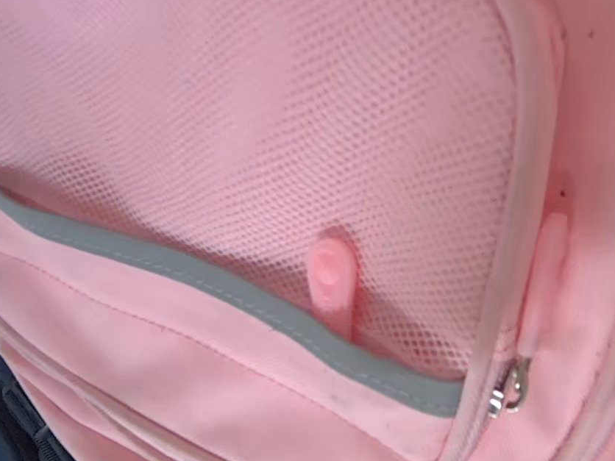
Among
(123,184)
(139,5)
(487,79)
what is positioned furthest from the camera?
(123,184)

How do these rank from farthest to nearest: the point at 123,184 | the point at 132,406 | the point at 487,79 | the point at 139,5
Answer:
the point at 132,406 → the point at 123,184 → the point at 139,5 → the point at 487,79

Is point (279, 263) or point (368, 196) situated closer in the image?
point (368, 196)

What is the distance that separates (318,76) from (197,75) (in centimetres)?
3.6

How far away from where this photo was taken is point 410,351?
0.120 meters

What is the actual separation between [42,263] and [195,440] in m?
0.077

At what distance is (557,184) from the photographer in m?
0.102

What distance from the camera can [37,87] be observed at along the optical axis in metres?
0.178

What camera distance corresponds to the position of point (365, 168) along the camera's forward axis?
11.2cm

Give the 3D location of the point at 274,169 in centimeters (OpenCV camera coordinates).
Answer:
(-0.6, -1.3, 12.8)

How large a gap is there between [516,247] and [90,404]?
7.14 inches

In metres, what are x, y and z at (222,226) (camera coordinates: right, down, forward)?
(-0.021, -0.001, 0.144)

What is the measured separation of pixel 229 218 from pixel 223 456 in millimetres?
86

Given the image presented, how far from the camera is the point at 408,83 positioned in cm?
10.1

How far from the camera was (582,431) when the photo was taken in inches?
4.34

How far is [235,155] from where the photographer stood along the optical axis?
0.134 meters

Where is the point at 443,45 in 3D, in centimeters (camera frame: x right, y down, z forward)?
(2.6, -3.3, 9.4)

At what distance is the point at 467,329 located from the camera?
11.0cm

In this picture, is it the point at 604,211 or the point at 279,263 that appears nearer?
the point at 604,211

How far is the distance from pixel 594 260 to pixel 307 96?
7.3 centimetres

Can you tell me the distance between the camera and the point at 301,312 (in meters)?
0.134

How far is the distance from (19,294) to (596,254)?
205mm

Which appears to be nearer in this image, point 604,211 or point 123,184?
point 604,211
